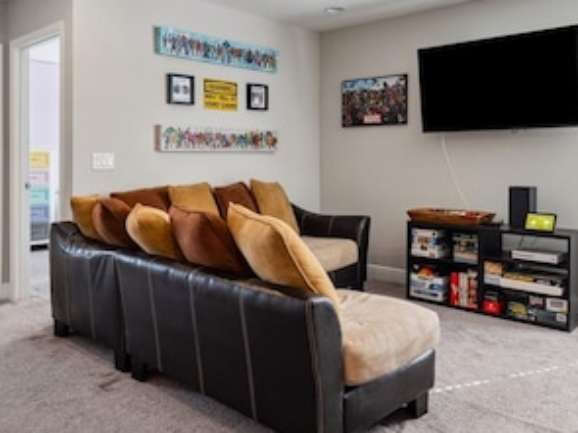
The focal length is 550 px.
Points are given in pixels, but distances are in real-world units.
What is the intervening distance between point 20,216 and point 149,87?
60.7 inches

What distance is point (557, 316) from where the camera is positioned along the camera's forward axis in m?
3.91

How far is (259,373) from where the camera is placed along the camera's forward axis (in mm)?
2228

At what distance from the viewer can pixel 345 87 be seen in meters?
5.53

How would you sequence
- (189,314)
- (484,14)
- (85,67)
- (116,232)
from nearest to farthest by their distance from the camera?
(189,314)
(116,232)
(85,67)
(484,14)

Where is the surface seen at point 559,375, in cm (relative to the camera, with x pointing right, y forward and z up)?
(144, 313, -82)

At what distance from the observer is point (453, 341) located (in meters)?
3.63

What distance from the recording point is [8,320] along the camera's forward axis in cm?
400

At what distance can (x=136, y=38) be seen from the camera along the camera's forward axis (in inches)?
160

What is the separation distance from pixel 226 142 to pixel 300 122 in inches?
41.5

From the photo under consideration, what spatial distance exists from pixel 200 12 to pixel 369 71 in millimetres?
1775

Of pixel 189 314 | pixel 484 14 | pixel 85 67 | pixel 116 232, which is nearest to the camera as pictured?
pixel 189 314

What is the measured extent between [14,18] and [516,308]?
4.52 metres

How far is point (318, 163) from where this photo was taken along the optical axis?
19.2 ft

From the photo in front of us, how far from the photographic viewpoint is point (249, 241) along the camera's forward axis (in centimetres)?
221

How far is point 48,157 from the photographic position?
23.1ft

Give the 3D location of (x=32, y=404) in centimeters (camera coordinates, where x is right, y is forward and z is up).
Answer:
(-121, 267, -86)

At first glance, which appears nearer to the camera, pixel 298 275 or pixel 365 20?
pixel 298 275

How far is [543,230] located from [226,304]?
8.88 feet

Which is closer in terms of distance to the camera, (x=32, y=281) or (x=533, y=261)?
(x=533, y=261)

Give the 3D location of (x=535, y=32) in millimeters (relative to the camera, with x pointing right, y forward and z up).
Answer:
(1861, 4084, 1407)

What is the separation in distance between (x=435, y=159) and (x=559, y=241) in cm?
123

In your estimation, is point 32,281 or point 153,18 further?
point 32,281
